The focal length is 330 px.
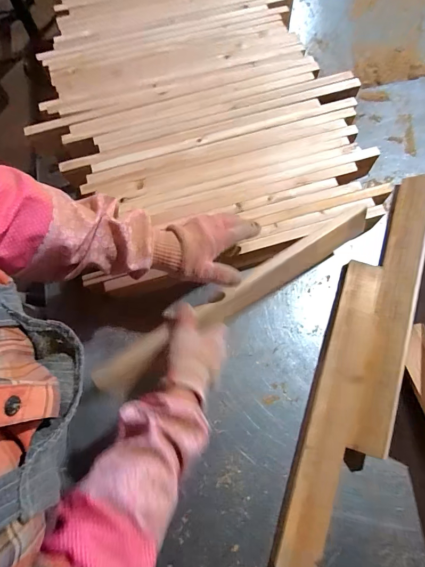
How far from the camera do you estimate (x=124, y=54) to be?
0.710 m

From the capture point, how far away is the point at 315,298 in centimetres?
57.6

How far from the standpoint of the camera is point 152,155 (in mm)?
612

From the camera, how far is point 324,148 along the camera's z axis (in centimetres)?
61.0

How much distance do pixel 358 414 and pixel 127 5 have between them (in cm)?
94.8

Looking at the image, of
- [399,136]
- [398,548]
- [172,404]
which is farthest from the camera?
[399,136]

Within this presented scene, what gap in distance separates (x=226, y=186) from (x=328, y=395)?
39.2 cm

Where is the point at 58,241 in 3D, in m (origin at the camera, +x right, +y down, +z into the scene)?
(-0.160, -0.042, 0.360)

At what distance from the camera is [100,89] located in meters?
0.680

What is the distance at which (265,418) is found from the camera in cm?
51.1

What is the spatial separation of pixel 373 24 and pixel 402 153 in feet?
1.295

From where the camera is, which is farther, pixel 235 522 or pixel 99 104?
pixel 99 104

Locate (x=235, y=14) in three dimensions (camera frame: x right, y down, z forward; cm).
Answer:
(5.3, -57.0, 74.7)

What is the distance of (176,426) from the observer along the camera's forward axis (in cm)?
36.2

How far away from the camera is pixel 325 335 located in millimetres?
553

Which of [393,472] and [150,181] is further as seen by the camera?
[150,181]

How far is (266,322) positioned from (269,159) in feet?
0.961

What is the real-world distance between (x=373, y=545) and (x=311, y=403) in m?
0.217

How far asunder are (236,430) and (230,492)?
0.290ft

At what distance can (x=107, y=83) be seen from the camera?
68.7 cm

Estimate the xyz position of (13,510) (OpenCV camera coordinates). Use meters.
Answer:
(-0.126, 0.146, 0.206)

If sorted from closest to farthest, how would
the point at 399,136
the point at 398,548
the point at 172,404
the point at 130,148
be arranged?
1. the point at 172,404
2. the point at 398,548
3. the point at 130,148
4. the point at 399,136

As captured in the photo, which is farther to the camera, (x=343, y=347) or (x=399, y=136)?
(x=399, y=136)
